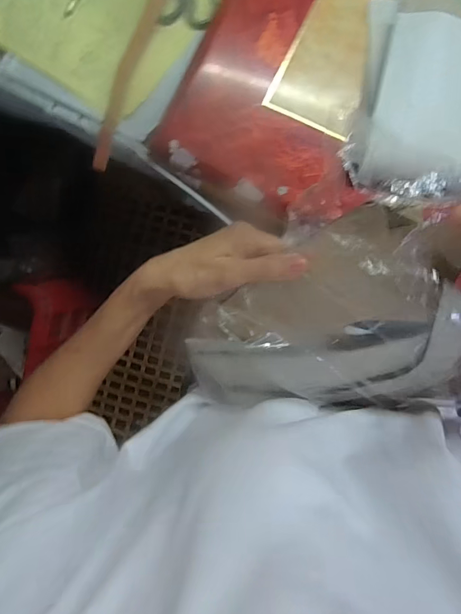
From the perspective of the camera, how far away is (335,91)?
42.7 centimetres

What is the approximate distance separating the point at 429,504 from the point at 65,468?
232mm

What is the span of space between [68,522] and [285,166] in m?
0.37

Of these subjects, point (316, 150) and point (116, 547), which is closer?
point (116, 547)

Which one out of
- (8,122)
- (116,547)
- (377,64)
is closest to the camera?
(116,547)

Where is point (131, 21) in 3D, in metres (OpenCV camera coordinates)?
(-0.126, -0.362, 0.468)

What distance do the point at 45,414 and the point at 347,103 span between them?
0.43 meters

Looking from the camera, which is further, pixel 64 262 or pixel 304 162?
pixel 64 262

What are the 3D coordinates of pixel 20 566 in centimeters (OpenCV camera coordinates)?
(-10.3, 12.5, 20.9)

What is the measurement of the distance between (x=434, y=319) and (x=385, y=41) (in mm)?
315

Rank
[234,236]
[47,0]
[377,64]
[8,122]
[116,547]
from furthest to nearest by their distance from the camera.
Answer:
[8,122] > [47,0] > [377,64] > [234,236] > [116,547]

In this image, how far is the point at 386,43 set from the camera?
40.5 centimetres

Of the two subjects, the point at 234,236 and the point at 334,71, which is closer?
the point at 234,236

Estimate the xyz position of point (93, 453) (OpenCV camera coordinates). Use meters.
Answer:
(-0.107, 0.112, 0.327)

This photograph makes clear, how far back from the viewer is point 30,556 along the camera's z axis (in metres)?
0.21

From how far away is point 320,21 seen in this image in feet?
1.38

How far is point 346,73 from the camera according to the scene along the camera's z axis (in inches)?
16.75

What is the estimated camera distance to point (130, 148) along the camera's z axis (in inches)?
18.57

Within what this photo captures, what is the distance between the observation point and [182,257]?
30.6cm

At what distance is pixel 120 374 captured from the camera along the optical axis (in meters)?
1.17

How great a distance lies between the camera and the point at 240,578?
19.6 centimetres

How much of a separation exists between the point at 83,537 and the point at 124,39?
52.1 cm

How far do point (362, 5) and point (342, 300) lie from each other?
1.159 feet
